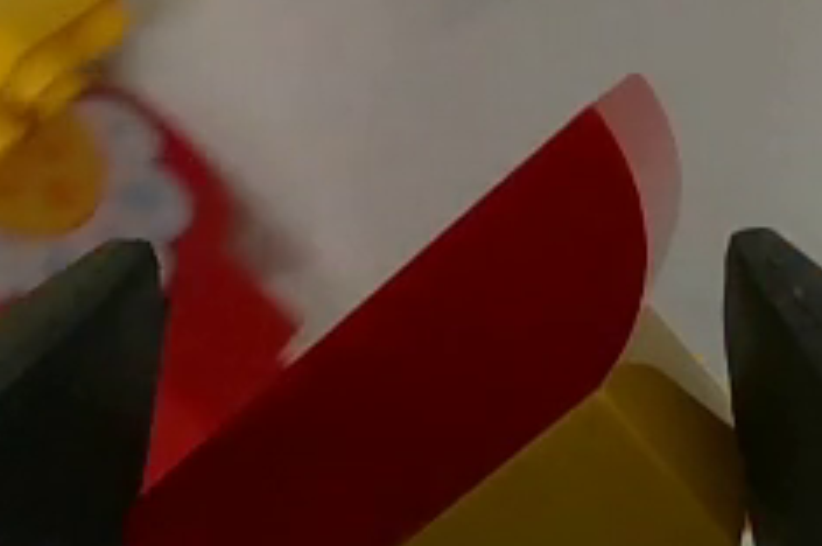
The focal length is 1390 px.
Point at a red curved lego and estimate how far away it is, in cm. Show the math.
Position in the image: (505, 320)
Edge pixels: (372, 298), (509, 456)
Size in the image = √((509 - 372)² + (456 - 298)²) = 209 px
Actual size ≈ 1.9 cm
Depth = focal length × actual size / size in the image = 1390 × 1.9 / 209 = 12.6 cm
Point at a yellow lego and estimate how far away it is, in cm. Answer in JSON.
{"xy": [599, 537], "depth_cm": 12.4}
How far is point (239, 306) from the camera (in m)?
0.232
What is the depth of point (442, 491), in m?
0.125
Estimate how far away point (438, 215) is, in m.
0.236
